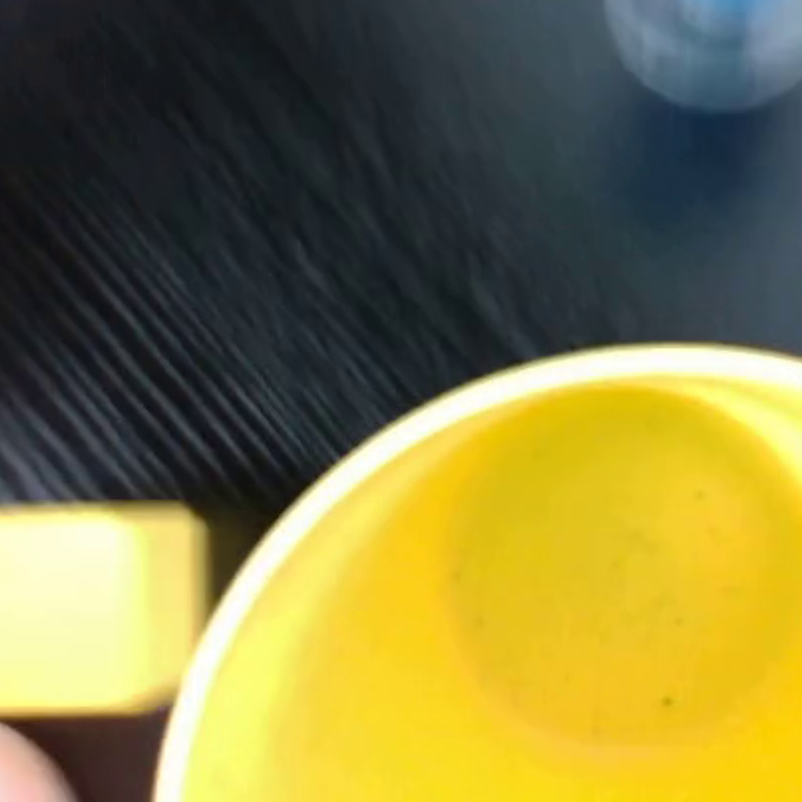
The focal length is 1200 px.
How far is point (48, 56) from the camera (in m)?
0.310
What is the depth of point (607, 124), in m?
0.290
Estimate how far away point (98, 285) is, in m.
0.300
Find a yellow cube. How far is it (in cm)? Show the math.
Pixel: (70, 607)
Endpoints: (69, 506), (73, 713)
Size in pixels = sqrt((73 - 69)^2 + (713 - 506)^2) = 207 px
Actual size: about 4.3 cm
Distance from the camera = focal length * actual size / size in pixels = 1200 * 4.3 / 207 = 24.9 cm
